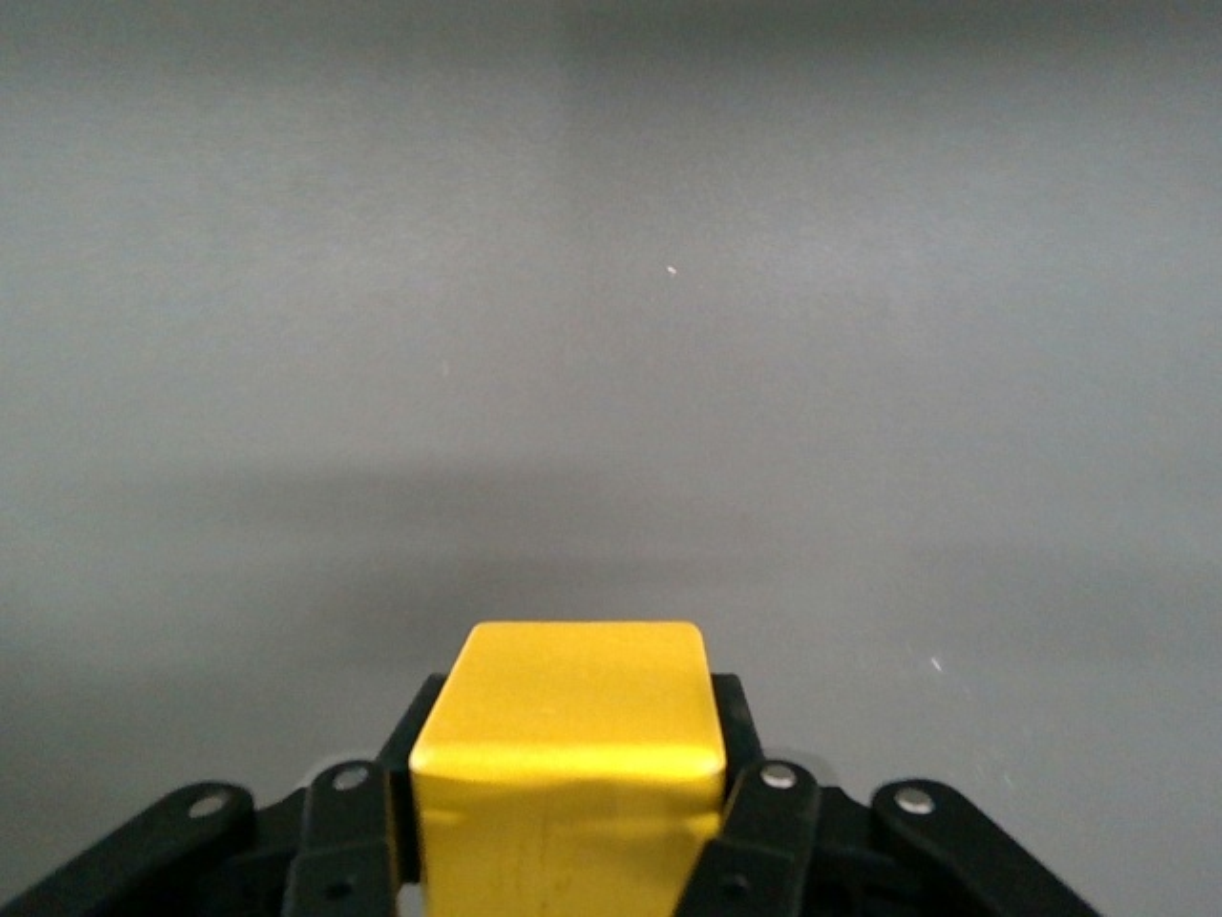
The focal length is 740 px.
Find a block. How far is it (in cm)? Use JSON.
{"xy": [568, 767], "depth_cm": 11.4}
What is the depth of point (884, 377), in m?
0.377
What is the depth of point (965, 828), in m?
0.100
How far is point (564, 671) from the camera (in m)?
0.136
